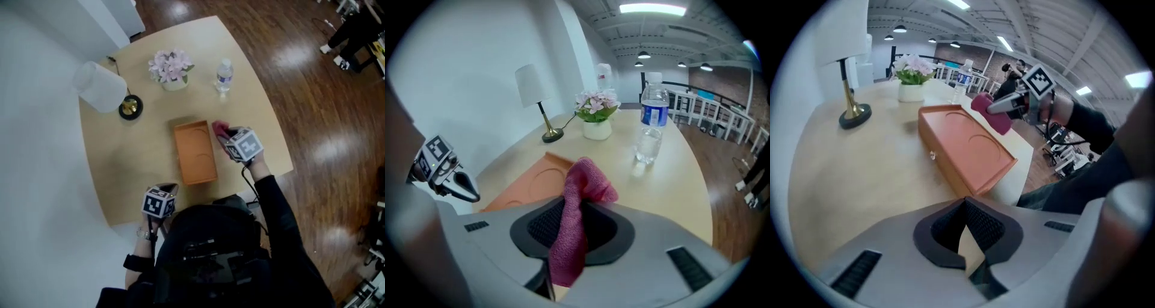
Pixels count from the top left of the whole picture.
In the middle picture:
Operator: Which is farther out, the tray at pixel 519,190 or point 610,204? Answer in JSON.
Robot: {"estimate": "tray at pixel 519,190"}
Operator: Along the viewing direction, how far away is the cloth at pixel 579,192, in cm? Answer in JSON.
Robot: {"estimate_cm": 9.9}
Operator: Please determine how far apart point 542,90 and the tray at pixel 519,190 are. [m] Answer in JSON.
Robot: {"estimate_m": 0.383}
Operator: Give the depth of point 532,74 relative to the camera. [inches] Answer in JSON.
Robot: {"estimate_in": 11.4}
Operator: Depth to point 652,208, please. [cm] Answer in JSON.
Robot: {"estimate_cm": 13.8}
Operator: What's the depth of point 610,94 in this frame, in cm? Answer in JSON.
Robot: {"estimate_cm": 28.5}
